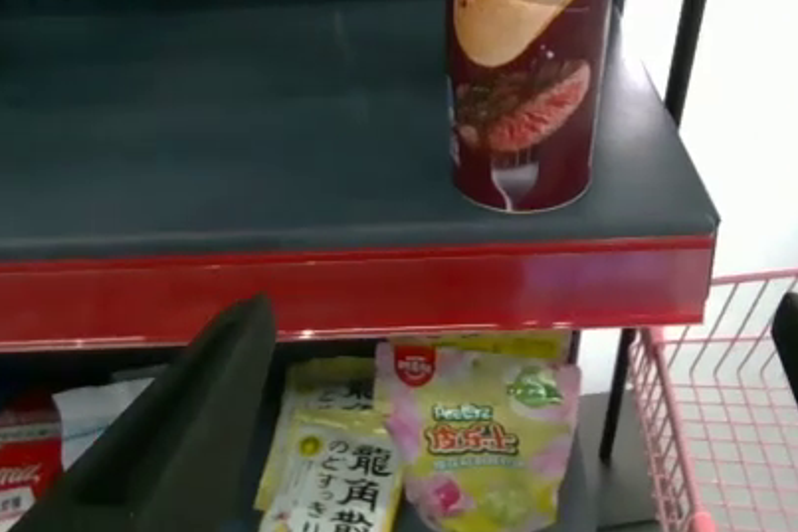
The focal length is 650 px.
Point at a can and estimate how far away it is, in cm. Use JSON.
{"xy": [527, 28], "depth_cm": 22.9}
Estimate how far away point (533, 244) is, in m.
0.278
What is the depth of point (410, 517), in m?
0.636
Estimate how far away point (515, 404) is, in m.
0.520
